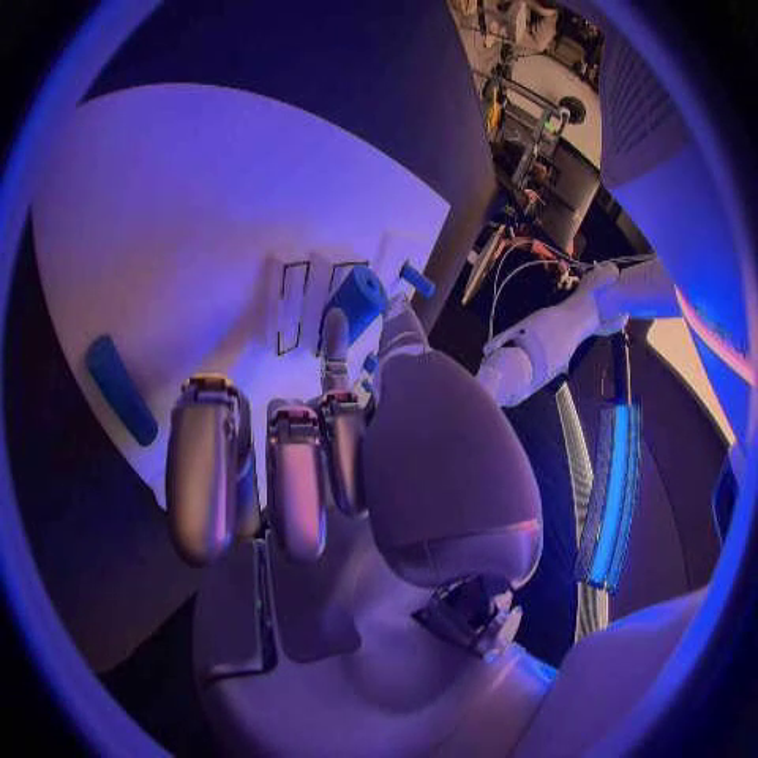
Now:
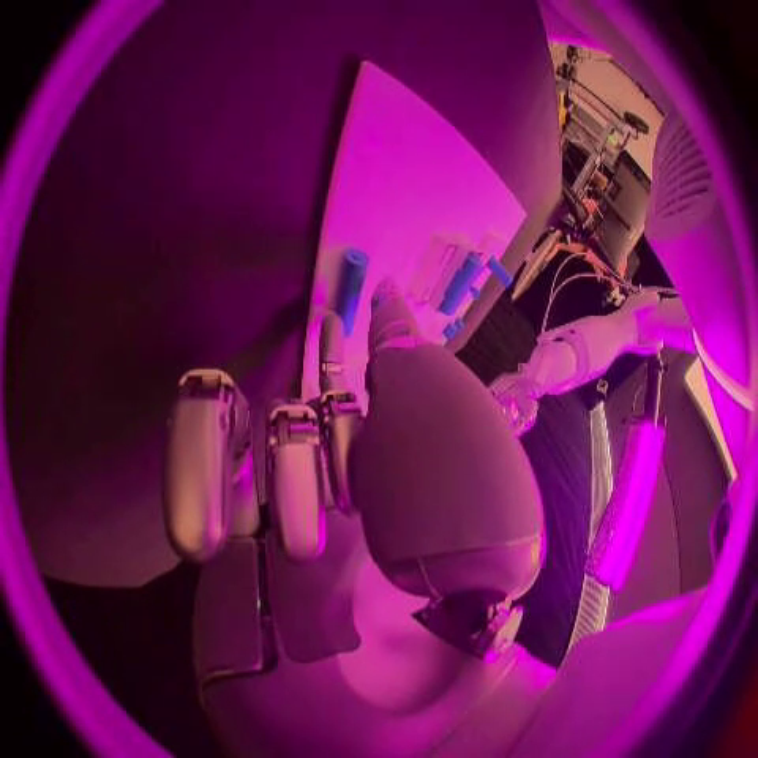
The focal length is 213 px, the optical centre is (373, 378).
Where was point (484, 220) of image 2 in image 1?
[371, 219]
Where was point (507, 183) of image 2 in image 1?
[401, 162]
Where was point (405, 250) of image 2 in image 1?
[214, 302]
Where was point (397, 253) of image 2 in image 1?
[200, 311]
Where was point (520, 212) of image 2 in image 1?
[443, 206]
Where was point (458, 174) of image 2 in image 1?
[275, 159]
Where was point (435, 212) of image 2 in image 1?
[247, 230]
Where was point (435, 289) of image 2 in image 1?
[299, 334]
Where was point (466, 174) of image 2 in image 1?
[296, 155]
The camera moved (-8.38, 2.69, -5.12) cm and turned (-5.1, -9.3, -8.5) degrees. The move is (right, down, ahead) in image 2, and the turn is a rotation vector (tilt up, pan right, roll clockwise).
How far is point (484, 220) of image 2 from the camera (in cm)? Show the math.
In image 1: (371, 219)
Lens distortion: too large to triangulate
Depth ≈ 19.3 cm
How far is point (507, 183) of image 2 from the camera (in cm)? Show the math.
In image 1: (401, 162)
Lens distortion: too large to triangulate
Depth ≈ 17.0 cm
